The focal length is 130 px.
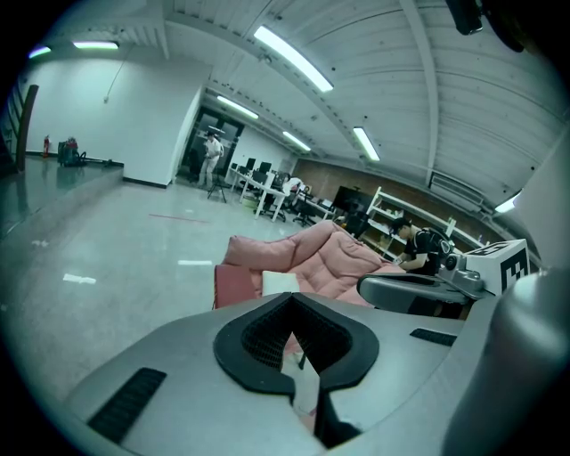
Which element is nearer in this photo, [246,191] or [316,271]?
[316,271]

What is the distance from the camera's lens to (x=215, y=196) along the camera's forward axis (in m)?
3.126

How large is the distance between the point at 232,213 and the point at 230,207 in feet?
1.162

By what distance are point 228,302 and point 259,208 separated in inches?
95.75

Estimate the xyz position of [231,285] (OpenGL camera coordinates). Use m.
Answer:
(-0.249, -0.256, -0.542)

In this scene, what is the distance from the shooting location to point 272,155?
4921mm

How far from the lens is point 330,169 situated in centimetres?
466.5

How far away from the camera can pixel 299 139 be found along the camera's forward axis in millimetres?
4055

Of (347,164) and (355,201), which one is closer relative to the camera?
(355,201)

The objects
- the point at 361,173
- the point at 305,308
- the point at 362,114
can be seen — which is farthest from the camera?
the point at 361,173

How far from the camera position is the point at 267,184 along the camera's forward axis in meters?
2.716

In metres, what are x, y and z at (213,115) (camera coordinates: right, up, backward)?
(-2.466, 3.727, -3.366)

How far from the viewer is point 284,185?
3028mm

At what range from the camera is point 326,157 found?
15.744 feet

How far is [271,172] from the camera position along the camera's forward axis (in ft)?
8.901

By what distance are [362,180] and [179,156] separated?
17.813 ft

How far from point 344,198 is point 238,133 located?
4.263 meters

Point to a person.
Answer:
[419, 245]

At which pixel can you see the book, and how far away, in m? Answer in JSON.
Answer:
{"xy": [234, 283], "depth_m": 0.558}
